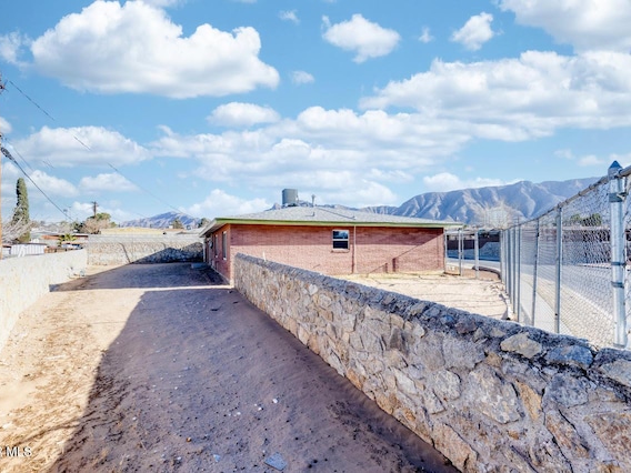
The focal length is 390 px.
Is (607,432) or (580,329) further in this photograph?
(580,329)

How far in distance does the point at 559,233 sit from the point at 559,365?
2.00 meters

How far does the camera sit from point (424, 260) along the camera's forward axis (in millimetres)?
21366

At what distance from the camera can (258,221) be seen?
16.8 metres

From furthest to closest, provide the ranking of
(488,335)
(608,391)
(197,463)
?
1. (197,463)
2. (488,335)
3. (608,391)

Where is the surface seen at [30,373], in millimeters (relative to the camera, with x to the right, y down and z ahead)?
(-4179, 2015, 5686)

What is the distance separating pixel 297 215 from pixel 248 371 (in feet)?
44.9

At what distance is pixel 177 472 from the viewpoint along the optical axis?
3.33 m

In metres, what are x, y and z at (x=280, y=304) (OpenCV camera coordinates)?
(-0.67, 1.31, 7.48)

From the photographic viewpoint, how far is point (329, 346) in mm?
5264

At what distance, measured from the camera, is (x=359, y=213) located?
72.0ft

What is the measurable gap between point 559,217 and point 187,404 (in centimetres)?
453

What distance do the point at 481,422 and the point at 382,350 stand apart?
1299 millimetres

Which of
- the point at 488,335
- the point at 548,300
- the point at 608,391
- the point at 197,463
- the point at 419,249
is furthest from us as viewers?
the point at 419,249

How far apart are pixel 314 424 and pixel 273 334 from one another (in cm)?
304

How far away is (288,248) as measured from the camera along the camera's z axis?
58.8ft

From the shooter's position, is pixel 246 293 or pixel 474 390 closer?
pixel 474 390

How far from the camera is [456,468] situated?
9.78 ft

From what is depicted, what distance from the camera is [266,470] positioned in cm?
332

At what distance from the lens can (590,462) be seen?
6.62 feet

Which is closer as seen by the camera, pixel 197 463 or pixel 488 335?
pixel 488 335

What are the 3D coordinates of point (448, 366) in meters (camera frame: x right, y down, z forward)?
(1.02, 1.01, 3.02)

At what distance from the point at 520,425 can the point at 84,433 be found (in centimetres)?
403
